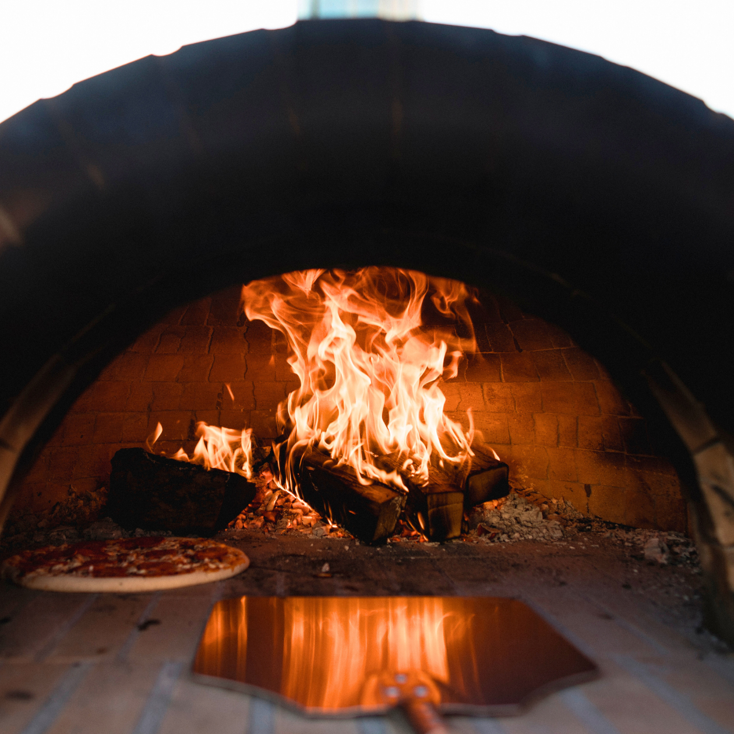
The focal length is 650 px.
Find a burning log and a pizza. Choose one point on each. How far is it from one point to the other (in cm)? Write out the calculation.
Burning log: pixel (173, 494), depth ≈ 93.7 cm
Pizza: pixel (123, 564), depth ≈ 76.6 cm
Offset across the image ≈ 5.0 cm
Depth offset = 93.7 − 76.6 = 17.1 cm
Straight-line distance = √(offset across the image² + depth offset²) = √(5.0² + 17.1²) = 17.8 cm
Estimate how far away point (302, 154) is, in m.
0.499
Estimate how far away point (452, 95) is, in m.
0.490
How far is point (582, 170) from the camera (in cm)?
49.4
